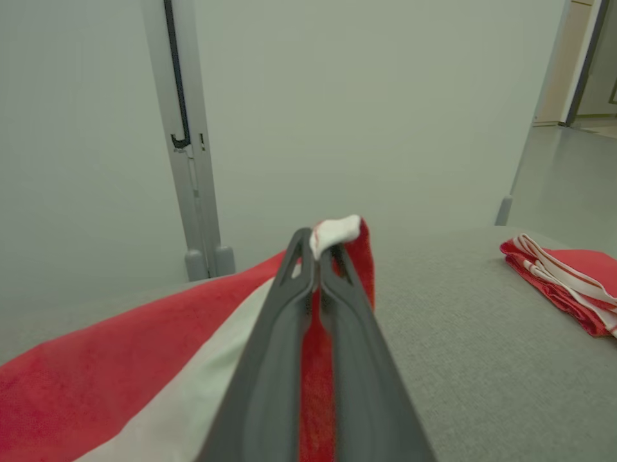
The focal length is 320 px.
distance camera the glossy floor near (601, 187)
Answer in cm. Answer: around 205.9 centimeters
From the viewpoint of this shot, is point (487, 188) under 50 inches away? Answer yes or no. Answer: yes
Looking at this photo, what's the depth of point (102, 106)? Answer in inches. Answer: around 21.1 inches
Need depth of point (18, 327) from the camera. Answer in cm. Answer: around 34.8 centimeters
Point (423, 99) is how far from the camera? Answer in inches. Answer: around 30.2 inches
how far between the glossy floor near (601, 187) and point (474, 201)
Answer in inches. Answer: around 70.9 inches
